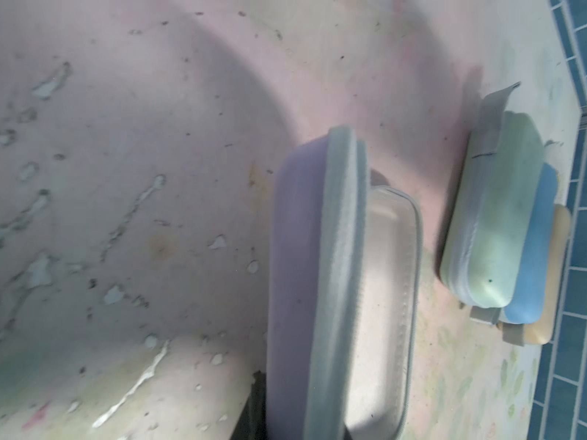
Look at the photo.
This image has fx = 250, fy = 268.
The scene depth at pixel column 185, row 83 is 113 millimeters.
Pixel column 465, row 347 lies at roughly 282 millimeters from the camera.
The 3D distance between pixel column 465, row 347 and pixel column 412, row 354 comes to 133 millimeters.
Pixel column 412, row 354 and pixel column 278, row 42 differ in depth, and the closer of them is pixel column 278, row 42.
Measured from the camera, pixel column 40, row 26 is 87 millimeters away.
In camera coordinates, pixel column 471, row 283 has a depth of 208 millimeters.
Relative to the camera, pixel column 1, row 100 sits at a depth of 82 millimeters.
